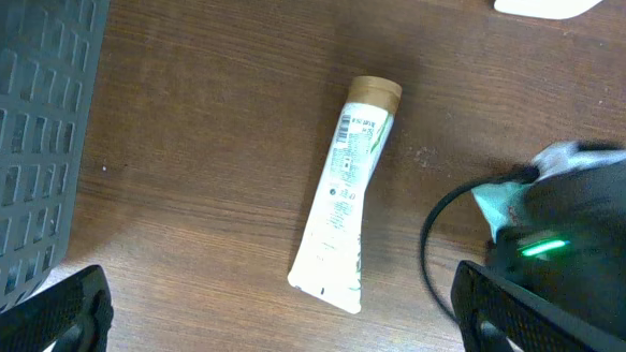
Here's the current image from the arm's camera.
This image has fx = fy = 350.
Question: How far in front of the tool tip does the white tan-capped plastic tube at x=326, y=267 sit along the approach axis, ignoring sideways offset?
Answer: Around 176 mm to go.

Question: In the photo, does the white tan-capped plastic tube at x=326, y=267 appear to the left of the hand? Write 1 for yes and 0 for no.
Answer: 0

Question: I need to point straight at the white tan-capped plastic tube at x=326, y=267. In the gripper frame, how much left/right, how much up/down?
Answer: Go 41 mm right and 160 mm down.

